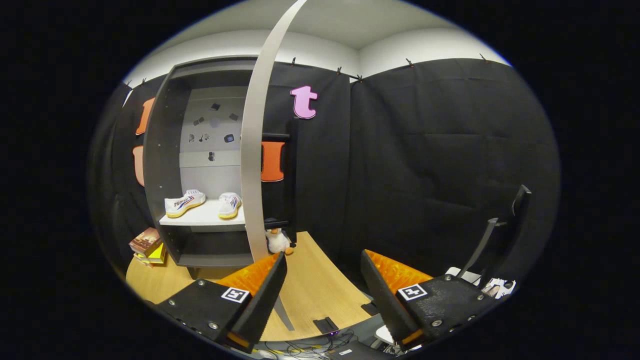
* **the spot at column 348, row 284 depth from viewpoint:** 21.0 inches.
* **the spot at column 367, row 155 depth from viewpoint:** 40.2 inches.
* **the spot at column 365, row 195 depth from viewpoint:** 41.1 inches.
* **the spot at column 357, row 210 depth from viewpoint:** 43.7 inches.
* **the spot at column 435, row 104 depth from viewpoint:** 22.7 inches.
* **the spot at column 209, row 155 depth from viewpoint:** 22.8 inches.
